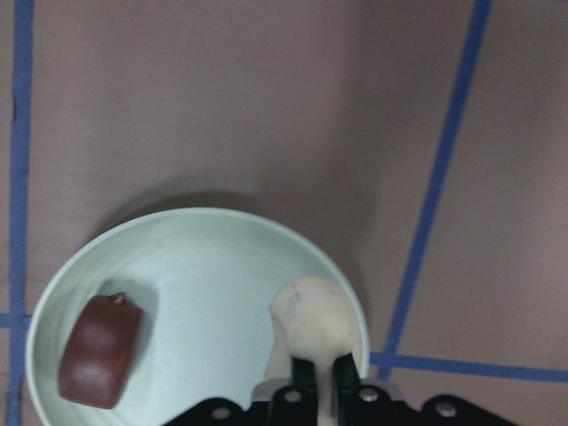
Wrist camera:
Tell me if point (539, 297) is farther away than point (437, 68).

yes

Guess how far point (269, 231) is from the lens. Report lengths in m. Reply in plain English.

It's 0.229 m away.

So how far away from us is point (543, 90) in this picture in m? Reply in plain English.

Roughly 0.243 m from the viewpoint.

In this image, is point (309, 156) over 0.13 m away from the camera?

yes

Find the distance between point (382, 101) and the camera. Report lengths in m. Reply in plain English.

The camera is 0.238 m from point (382, 101).

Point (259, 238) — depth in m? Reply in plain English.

The camera is 0.241 m from point (259, 238).

